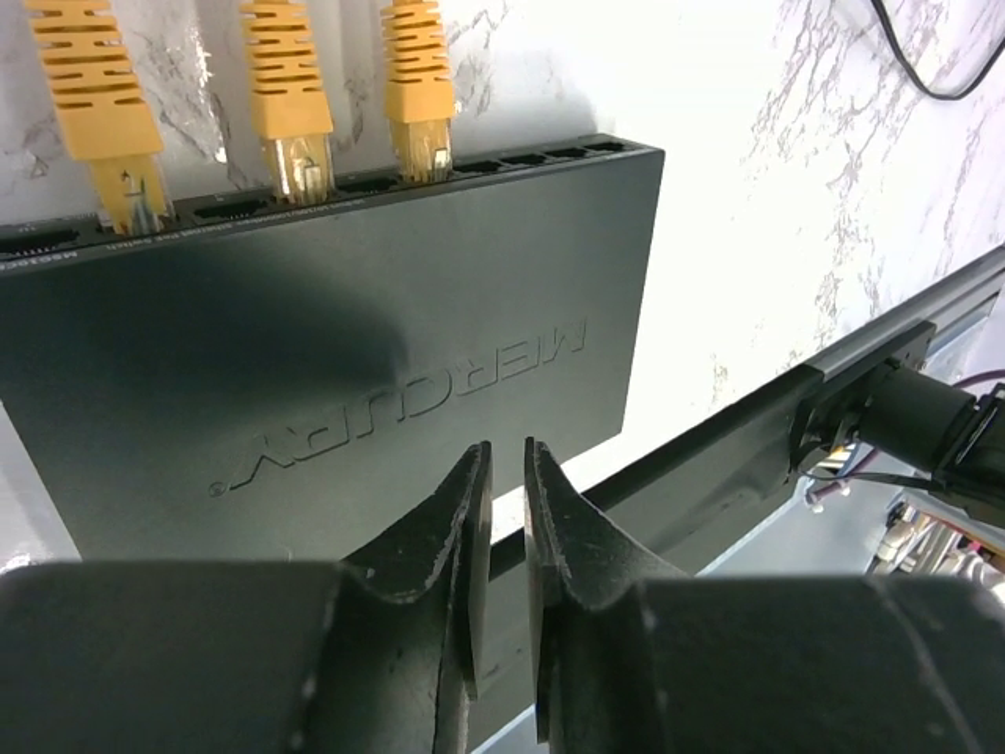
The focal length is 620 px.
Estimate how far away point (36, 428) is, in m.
0.10
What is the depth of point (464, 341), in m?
0.16
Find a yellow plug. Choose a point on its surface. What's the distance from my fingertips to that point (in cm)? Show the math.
Where the fingertips would meet: at (504, 457), depth ≈ 14.9 cm
Yellow plug: at (102, 113), depth ≈ 9.6 cm
Forward = object depth − fingertip depth = 9.6 − 14.9 = -5.3 cm
Right of the fingertips ≈ -6.3 cm
Down from the fingertips ≈ -6.1 cm
Distance = √(forward² + right² + down²) = √((-5.3)² + (-6.3)² + (-6.1)²) = 10.2 cm
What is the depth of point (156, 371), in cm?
11.1
